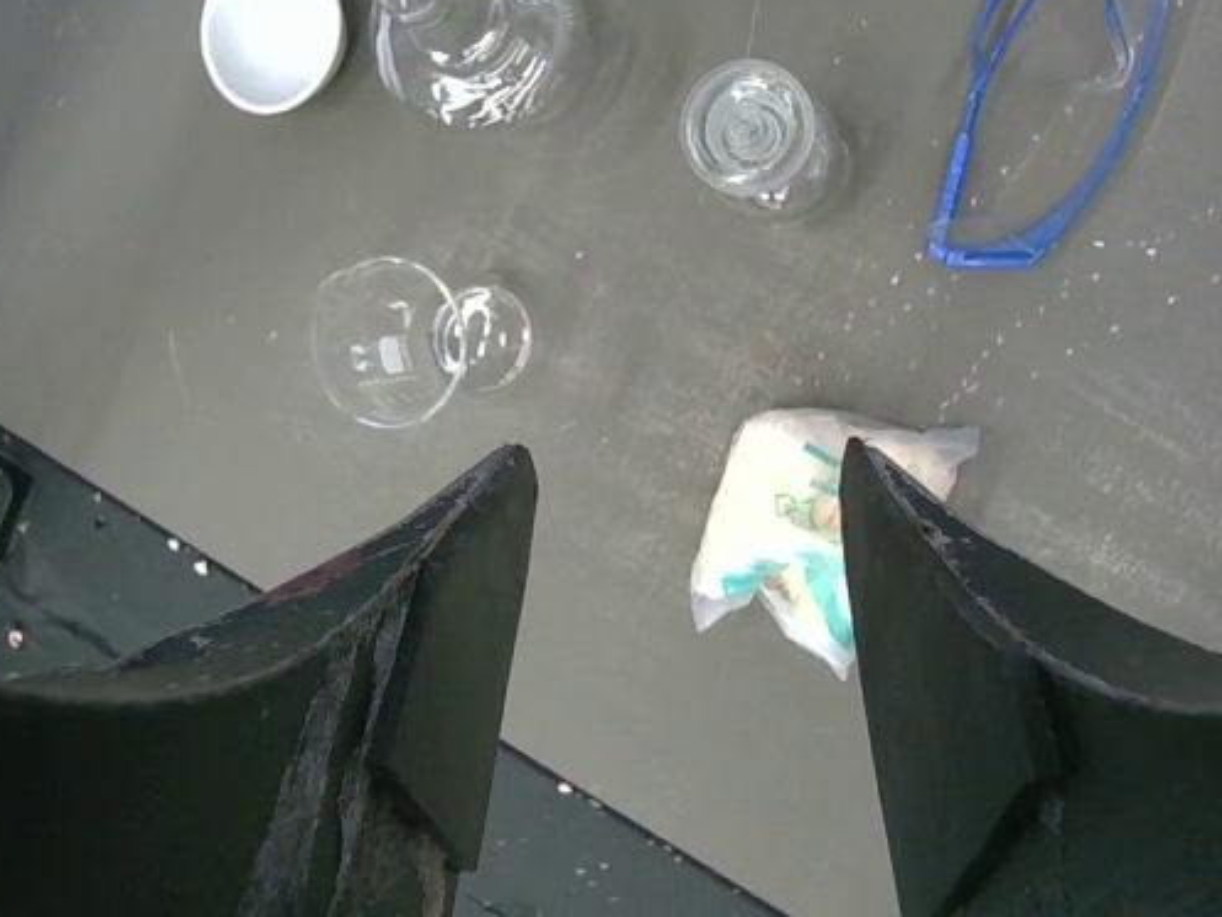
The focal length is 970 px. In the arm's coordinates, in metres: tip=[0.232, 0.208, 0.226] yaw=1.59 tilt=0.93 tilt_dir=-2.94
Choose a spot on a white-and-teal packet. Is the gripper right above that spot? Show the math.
White-and-teal packet: pixel (822, 524)
Going straight down, the gripper lands at: (812, 413)
Gap right in the picture ≈ 0.003 m
Gap up in the picture ≈ -0.037 m
Picture right, in the arm's axes = (cos(yaw), sin(yaw)) = (cos(1.59), sin(1.59)) = (-0.019, 1.000)
Picture up, in the arm's axes = (-sin(yaw), cos(yaw)) = (-1.000, -0.019)
Move = gap right * picture right + gap up * picture up = 0.003 * (-0.019, 1.000) + (-0.037) * (-1.000, -0.019) = (0.037, 0.004) m
Goal = tip + move = (0.232, 0.208) + (0.037, 0.004) = (0.269, 0.212) m
Length of the move = sqrt(0.037^2 + 0.004^2) = 0.037 m
Lined up (within 0.02 m)? 0.037 >= 0.02, so no
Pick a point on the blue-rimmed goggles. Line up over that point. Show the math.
Blue-rimmed goggles: pixel (1056, 60)
Going straight down, the gripper lands at: (812, 413)
Gap right in the picture ≈ 0.081 m
Gap up in the picture ≈ 0.124 m
Picture right, in the arm's axes = (cos(yaw), sin(yaw)) = (cos(1.59), sin(1.59)) = (-0.019, 1.000)
Picture up, in the arm's axes = (-sin(yaw), cos(yaw)) = (-1.000, -0.019)
Move = gap right * picture right + gap up * picture up = 0.081 * (-0.019, 1.000) + 0.124 * (-1.000, -0.019) = (-0.126, 0.079) m
Goal = tip + move = (0.232, 0.208) + (-0.126, 0.079) = (0.106, 0.287) m
Length of the move = sqrt((-0.126)^2 + 0.079^2) = 0.149 m
Lined up already (within 0.02 m)? 0.149 >= 0.02, so no
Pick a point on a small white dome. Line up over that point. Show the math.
Small white dome: pixel (271, 30)
Going straight down, the gripper lands at: (812, 413)
Gap right in the picture ≈ -0.220 m
Gap up in the picture ≈ 0.149 m
Picture right, in the arm's axes = (cos(yaw), sin(yaw)) = (cos(1.59), sin(1.59)) = (-0.019, 1.000)
Picture up, in the arm's axes = (-sin(yaw), cos(yaw)) = (-1.000, -0.019)
Move = gap right * picture right + gap up * picture up = -0.220 * (-0.019, 1.000) + 0.149 * (-1.000, -0.019) = (-0.145, -0.223) m
Goal = tip + move = (0.232, 0.208) + (-0.145, -0.223) = (0.087, -0.015) m
Length of the move = sqrt((-0.145)^2 + (-0.223)^2) = 0.266 m
Lined up already (within 0.02 m)? 0.266 >= 0.02, so no
